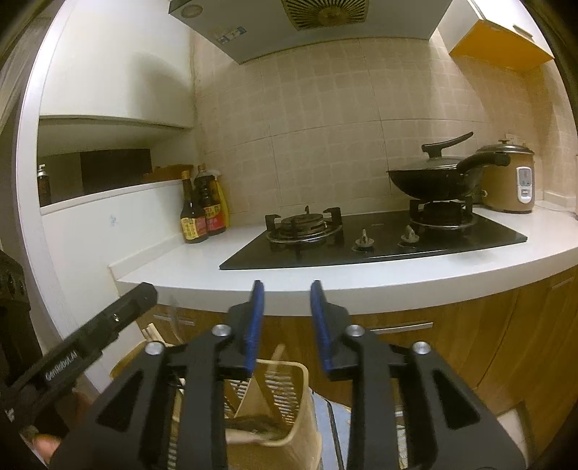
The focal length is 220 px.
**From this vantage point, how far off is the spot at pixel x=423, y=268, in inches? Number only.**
12.7

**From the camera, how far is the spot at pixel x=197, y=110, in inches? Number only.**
35.5

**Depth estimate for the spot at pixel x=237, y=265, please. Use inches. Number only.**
19.1

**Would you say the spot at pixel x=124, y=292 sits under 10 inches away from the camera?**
no

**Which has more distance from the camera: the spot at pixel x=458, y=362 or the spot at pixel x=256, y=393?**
spot at pixel x=458, y=362

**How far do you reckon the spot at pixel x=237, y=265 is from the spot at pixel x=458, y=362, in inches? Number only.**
22.4

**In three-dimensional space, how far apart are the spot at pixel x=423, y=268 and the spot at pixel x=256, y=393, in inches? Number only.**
12.4

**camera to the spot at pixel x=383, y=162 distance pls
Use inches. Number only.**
31.1

